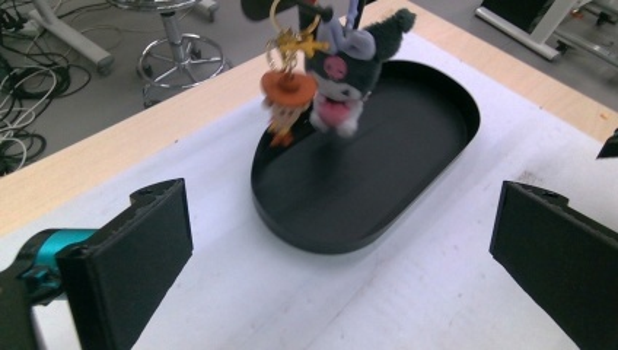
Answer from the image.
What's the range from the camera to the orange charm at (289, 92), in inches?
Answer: 9.4
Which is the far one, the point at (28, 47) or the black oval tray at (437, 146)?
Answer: point at (28, 47)
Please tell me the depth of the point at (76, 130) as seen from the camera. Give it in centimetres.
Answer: 113.0
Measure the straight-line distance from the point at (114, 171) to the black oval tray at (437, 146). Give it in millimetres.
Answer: 361
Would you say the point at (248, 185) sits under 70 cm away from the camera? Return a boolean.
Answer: true
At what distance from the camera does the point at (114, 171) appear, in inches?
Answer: 13.2
